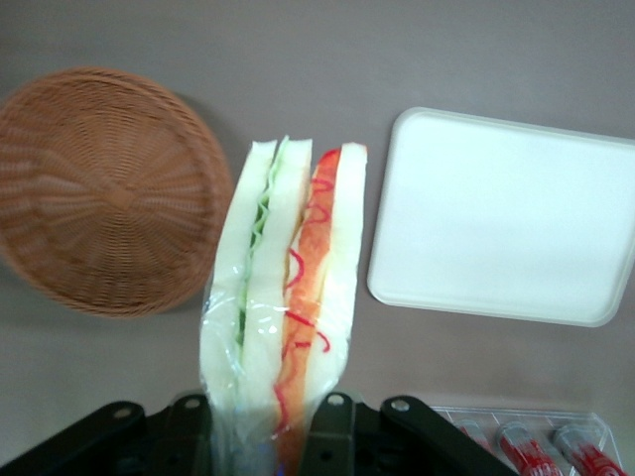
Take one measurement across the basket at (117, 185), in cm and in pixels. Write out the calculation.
Real span ~ 29.2 cm
Edges: (116, 70), (116, 316)
Span in the image = 316 - 70 = 246 px
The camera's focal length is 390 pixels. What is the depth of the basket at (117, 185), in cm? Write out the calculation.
Distance from the camera = focal length * real span / span in the image = 390 * 29.2 / 246 = 46.3 cm
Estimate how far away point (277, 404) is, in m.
0.11
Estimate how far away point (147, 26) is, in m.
0.45
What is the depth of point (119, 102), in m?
0.45
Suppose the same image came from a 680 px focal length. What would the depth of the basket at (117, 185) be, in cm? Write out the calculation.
Distance from the camera = focal length * real span / span in the image = 680 * 29.2 / 246 = 80.7 cm
